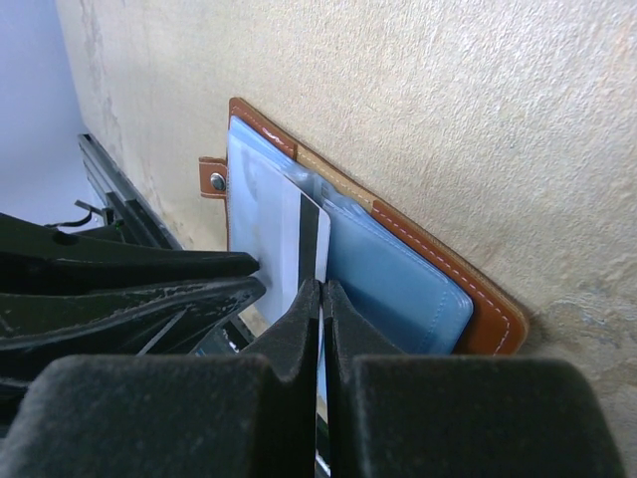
(1) Can you tell me whether the surface at (561, 273) or the surface at (352, 300) is closer to the camera?
Solution: The surface at (561, 273).
(2) Tell me how far into the scene the surface at (321, 80) sits, measured from the camera. Answer in inches.
Solution: Approx. 5.2 inches.
(3) Give the depth of the surface at (167, 28) relative to the camera. Answer in inches.
Solution: Approx. 9.0 inches.
